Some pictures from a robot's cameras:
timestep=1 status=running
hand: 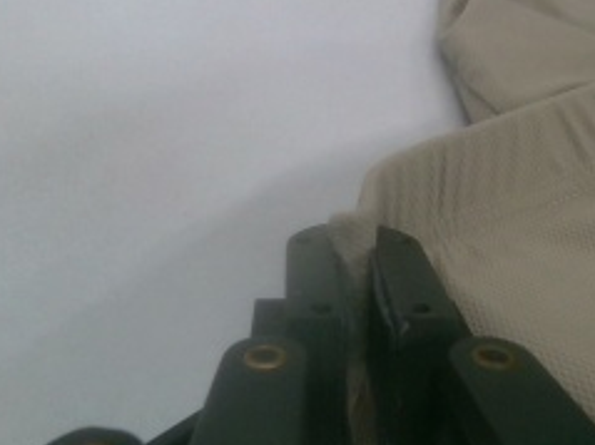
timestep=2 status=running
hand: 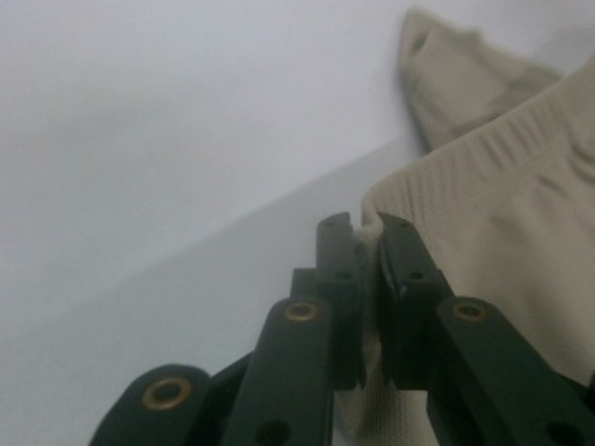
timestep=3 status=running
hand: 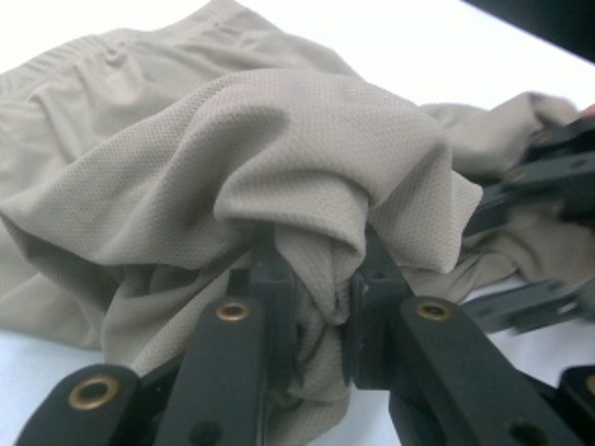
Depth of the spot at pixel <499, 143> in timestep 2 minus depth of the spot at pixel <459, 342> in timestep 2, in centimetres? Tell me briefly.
9.9 cm.
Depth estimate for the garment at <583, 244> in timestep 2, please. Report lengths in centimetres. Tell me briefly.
Depth: 14.9 cm.
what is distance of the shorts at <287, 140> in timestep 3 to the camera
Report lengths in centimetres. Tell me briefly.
8.5 cm or so.
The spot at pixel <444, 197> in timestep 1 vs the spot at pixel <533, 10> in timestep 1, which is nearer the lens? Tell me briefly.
Looks like the spot at pixel <444, 197> in timestep 1.
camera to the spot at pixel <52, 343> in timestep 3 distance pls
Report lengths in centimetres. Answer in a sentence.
It's 15.5 cm away.
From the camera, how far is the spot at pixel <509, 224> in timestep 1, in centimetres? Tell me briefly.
Roughly 15.2 cm.
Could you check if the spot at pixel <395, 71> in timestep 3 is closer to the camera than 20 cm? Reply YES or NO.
NO.
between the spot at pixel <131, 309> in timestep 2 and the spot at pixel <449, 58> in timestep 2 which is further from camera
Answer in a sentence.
The spot at pixel <449, 58> in timestep 2 is farther.
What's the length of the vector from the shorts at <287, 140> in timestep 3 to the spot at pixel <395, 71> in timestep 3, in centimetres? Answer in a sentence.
I'd say 29.9 cm.
